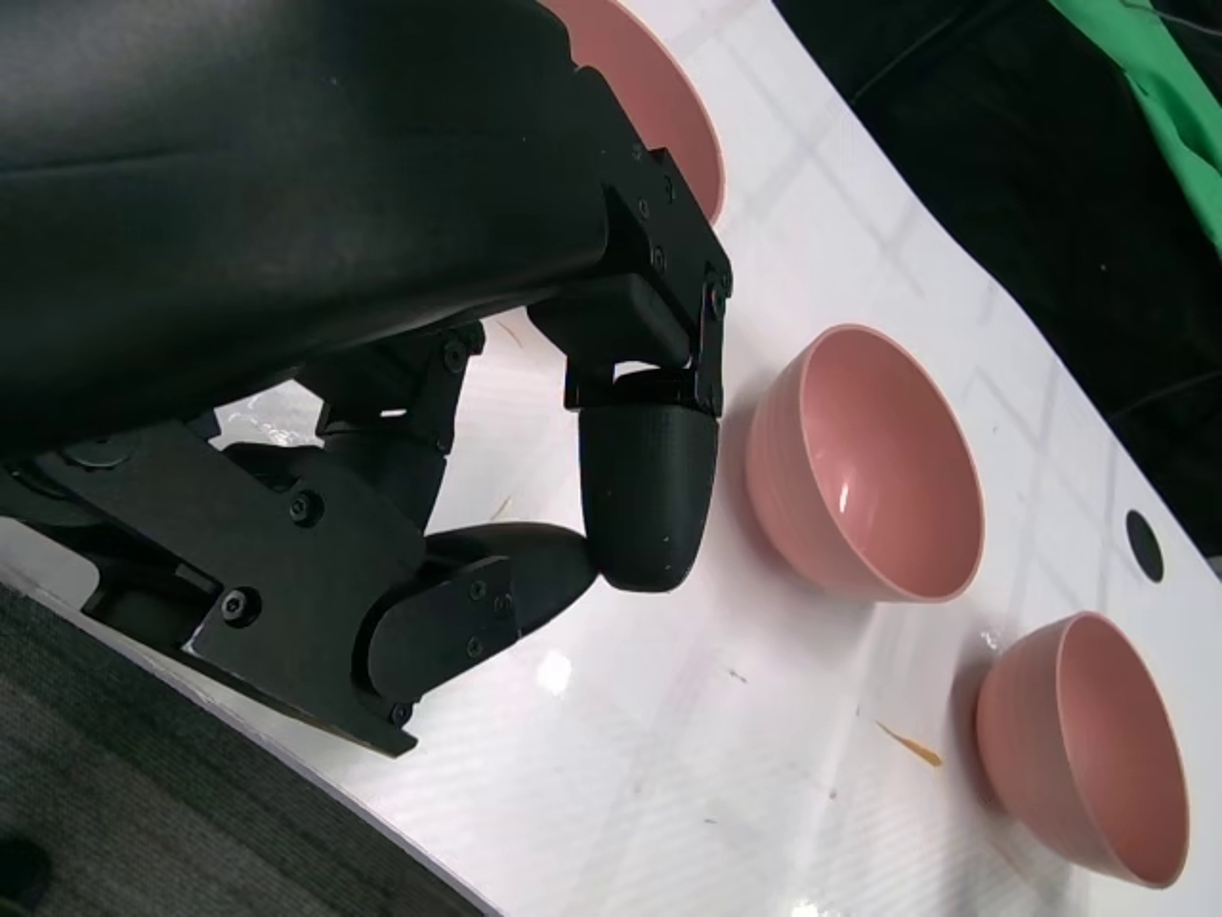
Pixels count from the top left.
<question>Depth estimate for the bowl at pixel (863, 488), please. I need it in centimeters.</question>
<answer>36.2 cm</answer>
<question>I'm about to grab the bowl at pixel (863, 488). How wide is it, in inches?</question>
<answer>4.8 in</answer>
